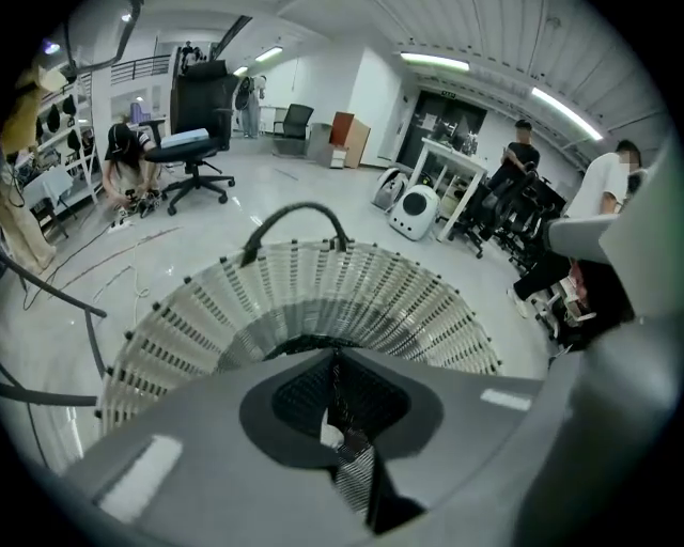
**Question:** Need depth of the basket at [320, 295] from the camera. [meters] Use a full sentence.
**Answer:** The depth at the basket at [320, 295] is 0.3 m.

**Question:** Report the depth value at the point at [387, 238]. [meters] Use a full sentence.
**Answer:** The photo places the point at [387, 238] at a depth of 1.1 m.

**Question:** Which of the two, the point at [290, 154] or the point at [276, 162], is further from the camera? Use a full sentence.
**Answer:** In terms of distance to the camera, between the point at [290, 154] and the point at [276, 162] the larger belongs to the point at [290, 154].

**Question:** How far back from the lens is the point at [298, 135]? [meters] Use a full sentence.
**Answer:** The depth of the point at [298, 135] is 2.4 m.

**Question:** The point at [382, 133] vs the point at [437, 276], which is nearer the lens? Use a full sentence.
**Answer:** For the point at [382, 133] versus the point at [437, 276], closer to the camera is the point at [437, 276].

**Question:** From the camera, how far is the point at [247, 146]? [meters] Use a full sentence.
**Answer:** The camera sees the point at [247, 146] at a depth of 2.3 m.

